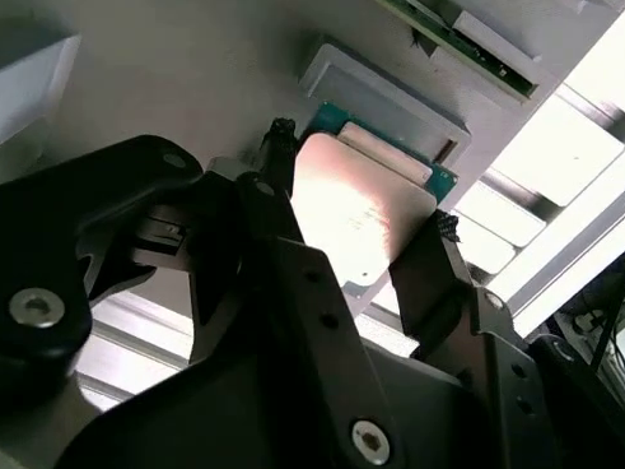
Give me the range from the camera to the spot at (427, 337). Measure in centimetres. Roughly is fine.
approximately 13 centimetres

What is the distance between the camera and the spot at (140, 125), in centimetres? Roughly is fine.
approximately 18 centimetres

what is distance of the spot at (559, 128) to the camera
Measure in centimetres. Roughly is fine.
approximately 18 centimetres

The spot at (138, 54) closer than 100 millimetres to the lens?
no

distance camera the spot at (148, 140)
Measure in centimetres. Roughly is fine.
approximately 11 centimetres

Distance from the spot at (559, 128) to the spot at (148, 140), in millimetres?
approximately 144 millimetres

